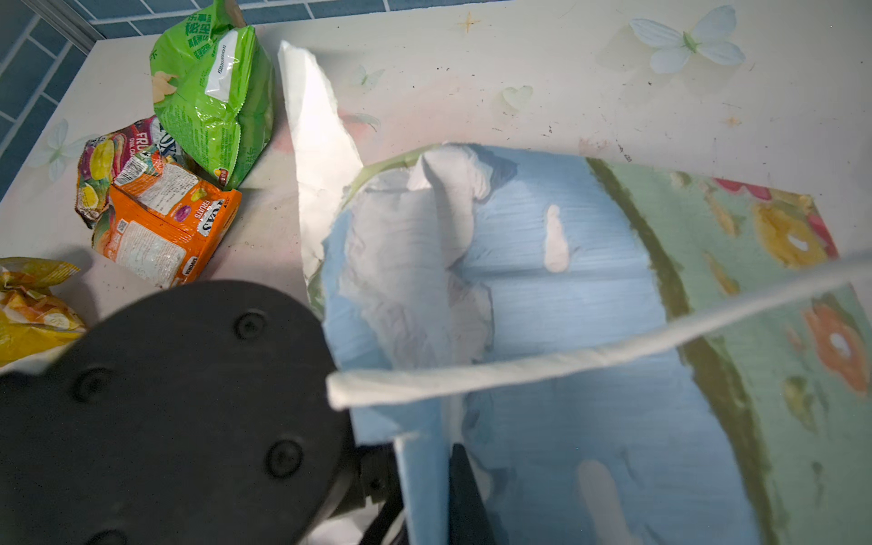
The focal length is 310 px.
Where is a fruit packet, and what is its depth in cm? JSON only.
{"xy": [168, 216], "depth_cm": 31.5}
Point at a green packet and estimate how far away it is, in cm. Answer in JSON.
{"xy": [213, 72], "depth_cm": 30.2}
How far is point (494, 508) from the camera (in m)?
0.11
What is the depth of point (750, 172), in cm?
28.2
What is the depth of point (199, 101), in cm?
31.3
